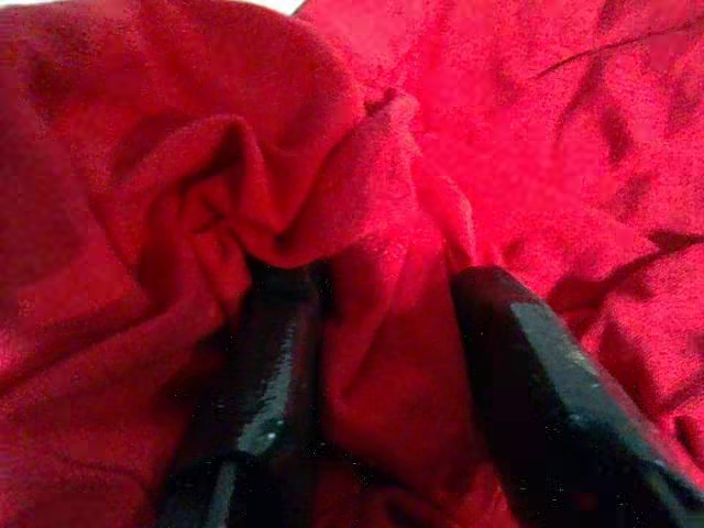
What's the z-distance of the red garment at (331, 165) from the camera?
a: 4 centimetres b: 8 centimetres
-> b
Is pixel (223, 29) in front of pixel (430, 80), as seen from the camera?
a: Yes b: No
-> a
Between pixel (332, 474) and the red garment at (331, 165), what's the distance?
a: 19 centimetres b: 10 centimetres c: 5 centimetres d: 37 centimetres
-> c
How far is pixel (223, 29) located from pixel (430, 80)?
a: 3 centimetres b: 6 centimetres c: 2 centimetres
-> b
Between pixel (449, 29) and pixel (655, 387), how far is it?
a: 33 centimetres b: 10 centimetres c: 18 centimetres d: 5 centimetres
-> b
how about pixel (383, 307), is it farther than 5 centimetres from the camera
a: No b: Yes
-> b
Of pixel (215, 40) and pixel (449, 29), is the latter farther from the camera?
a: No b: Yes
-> b
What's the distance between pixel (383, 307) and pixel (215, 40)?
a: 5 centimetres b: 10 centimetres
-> a
